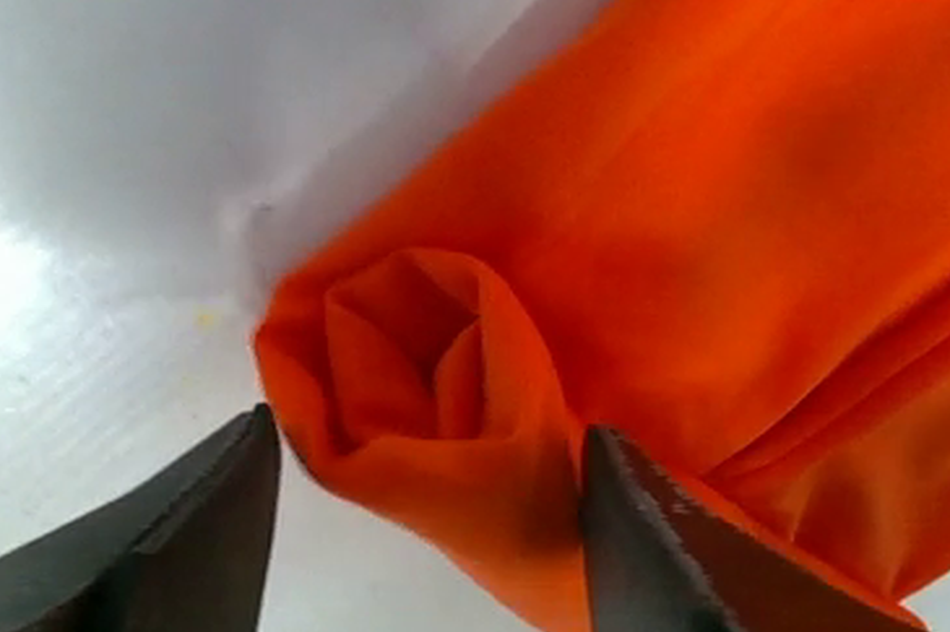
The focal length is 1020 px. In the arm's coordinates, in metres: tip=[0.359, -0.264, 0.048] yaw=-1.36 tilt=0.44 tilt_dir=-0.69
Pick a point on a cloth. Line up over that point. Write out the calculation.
Cloth: pixel (909, 183)
Going straight down, the gripper lands at: (429, 442)
Error right in the picture: about 0.104 m
Error up in the picture: about 0.012 m
Picture right, in the arm's axes = (cos(yaw), sin(yaw)) = (cos(-1.36), sin(-1.36)) = (0.209, -0.978)
Picture up, in the arm's axes = (-sin(yaw), cos(yaw)) = (0.978, 0.209)
Move = error right * picture right + error up * picture up = 0.104 * (0.209, -0.978) + 0.012 * (0.978, 0.209) = (0.033, -0.099) m
Goal = tip + move = (0.359, -0.264) + (0.033, -0.099) = (0.392, -0.363) m
Distance to move = sqrt(0.033^2 + (-0.099)^2) = 0.104 m
Lined up before the move (within 0.02 m)? 0.104 >= 0.02, so no
